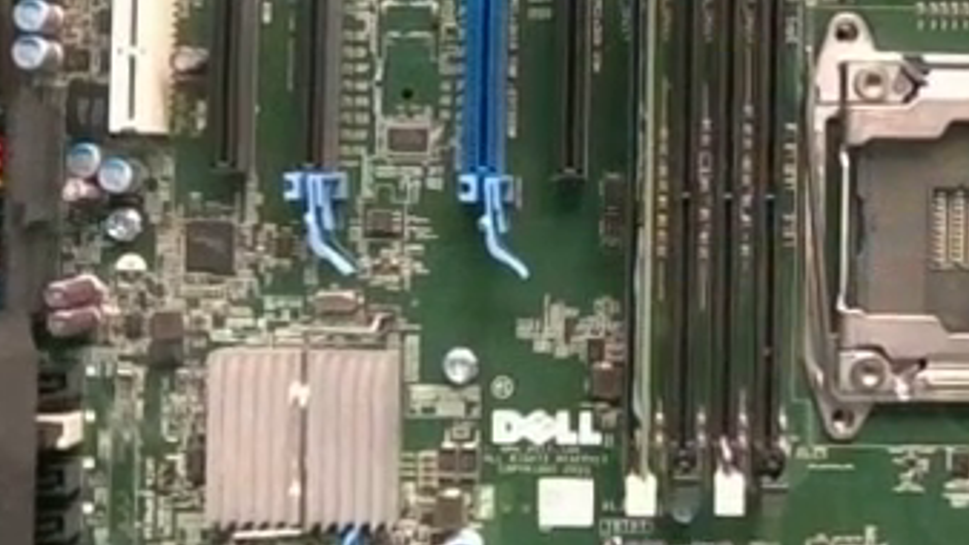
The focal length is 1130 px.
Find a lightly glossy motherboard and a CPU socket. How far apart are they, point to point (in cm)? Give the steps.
Lightly glossy motherboard: at (683, 93), depth ≈ 27.8 cm
CPU socket: at (950, 213), depth ≈ 27.7 cm
Difference across the image ≈ 7.2 cm
Depth difference = 27.8 − 27.7 = 0.1 cm
Distance = √(difference across the image² + depth difference²) = √(7.2² + 0.1²) = 7.2 cm
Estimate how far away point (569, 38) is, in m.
0.275
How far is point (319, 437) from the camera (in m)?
0.267
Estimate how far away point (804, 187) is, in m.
0.278
